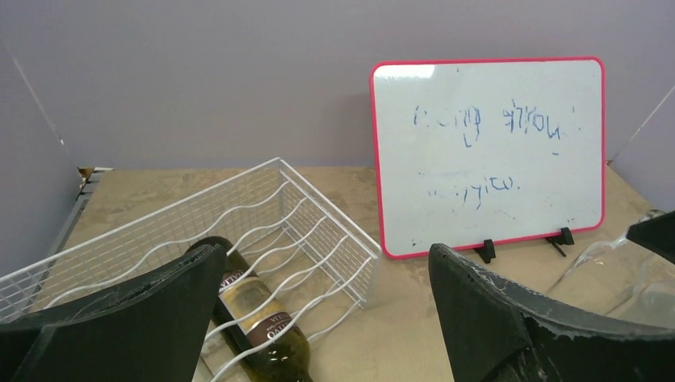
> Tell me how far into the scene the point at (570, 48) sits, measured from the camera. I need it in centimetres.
61.0 cm or so.
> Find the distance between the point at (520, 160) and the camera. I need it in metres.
The camera is 0.562 m from the point at (520, 160).
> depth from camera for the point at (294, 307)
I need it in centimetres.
That's 47.7 cm.
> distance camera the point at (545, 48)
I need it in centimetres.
I'd estimate 60.2 cm.
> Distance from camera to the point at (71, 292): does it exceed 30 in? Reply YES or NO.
NO
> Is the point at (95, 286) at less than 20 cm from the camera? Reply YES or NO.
NO
